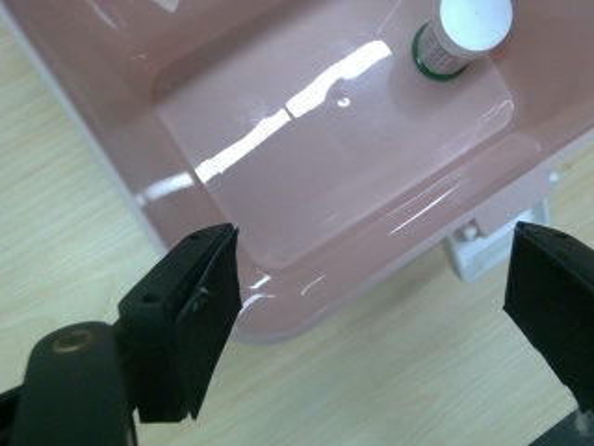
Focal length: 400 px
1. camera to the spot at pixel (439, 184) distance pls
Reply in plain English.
The estimated depth of the spot at pixel (439, 184) from the camera is 25.9 centimetres.
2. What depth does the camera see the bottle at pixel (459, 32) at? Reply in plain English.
Measured from the camera, the bottle at pixel (459, 32) is 20.4 centimetres away.
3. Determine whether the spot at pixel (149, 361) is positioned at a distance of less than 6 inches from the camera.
Yes.
